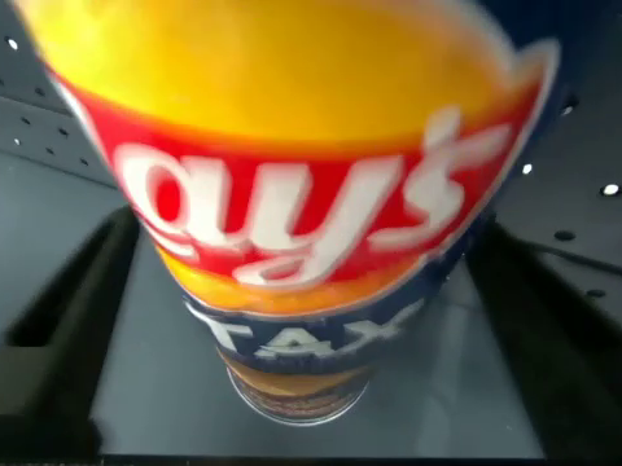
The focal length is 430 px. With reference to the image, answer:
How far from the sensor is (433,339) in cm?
20.0

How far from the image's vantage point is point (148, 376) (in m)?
0.188

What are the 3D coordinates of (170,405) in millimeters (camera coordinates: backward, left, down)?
(-182, 62, 77)

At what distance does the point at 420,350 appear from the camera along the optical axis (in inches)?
7.78

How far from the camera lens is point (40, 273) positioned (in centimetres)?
21.4

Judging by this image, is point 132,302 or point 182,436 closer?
point 182,436

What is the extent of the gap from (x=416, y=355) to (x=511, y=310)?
0.105 meters

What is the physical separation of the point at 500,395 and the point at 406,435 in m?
0.046

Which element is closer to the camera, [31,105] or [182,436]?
[182,436]

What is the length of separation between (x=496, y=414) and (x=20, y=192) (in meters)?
0.282

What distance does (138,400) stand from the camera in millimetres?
182

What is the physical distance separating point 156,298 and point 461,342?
14.8cm

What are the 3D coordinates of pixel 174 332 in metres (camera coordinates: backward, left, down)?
(-0.198, 0.066, 0.048)

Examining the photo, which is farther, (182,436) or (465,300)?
(465,300)

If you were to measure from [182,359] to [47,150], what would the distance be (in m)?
0.150

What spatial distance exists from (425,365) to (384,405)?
0.026 metres

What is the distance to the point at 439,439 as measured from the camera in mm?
180

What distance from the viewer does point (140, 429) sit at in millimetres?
177

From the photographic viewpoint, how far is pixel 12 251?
8.71 inches

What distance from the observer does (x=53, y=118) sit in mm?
201

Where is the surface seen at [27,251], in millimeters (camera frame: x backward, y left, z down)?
(-221, 158, 10)
